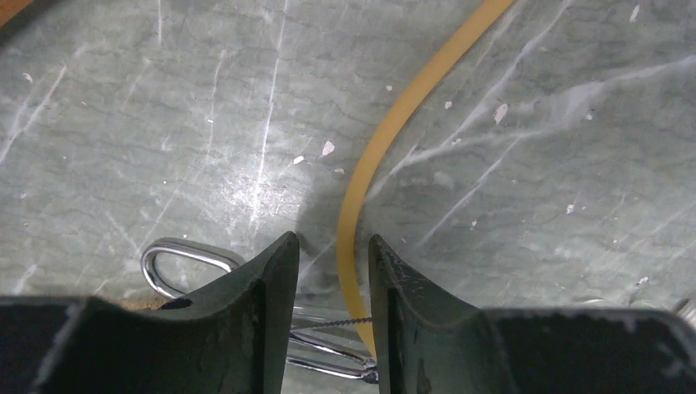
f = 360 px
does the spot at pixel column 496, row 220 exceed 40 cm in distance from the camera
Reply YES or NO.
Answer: NO.
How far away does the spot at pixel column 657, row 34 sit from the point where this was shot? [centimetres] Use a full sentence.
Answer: The spot at pixel column 657, row 34 appears at a camera distance of 12.1 cm.
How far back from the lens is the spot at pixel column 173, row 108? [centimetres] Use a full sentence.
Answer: The spot at pixel column 173, row 108 is at a depth of 14.2 cm.
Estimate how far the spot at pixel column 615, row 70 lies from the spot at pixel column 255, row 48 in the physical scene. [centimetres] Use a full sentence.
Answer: Taking depth into account, the spot at pixel column 255, row 48 and the spot at pixel column 615, row 70 are 13.1 cm apart.
